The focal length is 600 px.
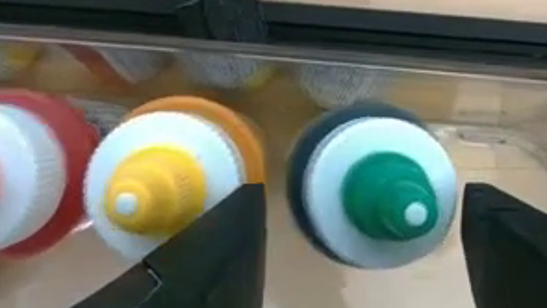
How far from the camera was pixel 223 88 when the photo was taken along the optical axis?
0.195 metres

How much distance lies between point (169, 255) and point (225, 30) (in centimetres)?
10.8

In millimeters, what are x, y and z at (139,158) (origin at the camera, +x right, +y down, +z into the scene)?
(-21, 1, 99)

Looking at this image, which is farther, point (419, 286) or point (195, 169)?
point (419, 286)

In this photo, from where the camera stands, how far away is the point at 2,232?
10.6 centimetres

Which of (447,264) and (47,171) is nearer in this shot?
(47,171)

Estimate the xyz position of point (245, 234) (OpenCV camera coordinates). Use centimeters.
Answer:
(-0.4, 1.1, 8.6)

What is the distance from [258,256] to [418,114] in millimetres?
125

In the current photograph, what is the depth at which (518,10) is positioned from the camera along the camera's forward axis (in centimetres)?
20.0

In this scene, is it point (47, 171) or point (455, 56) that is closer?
point (47, 171)

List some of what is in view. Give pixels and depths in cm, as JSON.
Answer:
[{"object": "yellow-tipped bottle", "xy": [162, 171], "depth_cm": 9.7}, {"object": "green-tipped bottle", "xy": [371, 195], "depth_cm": 9.7}]

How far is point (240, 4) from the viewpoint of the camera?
0.571ft

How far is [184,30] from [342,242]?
0.102 metres

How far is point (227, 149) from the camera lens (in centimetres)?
10.6

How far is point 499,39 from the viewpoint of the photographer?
185mm

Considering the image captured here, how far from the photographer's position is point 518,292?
8.7 centimetres

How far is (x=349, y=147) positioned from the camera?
0.104m
